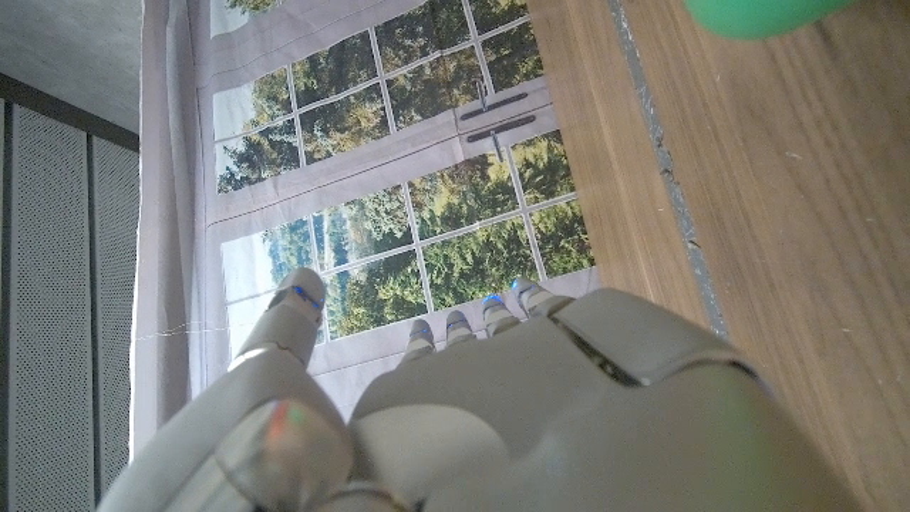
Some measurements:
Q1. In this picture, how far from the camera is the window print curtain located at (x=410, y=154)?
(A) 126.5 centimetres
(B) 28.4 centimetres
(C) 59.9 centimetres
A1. (C) 59.9 centimetres

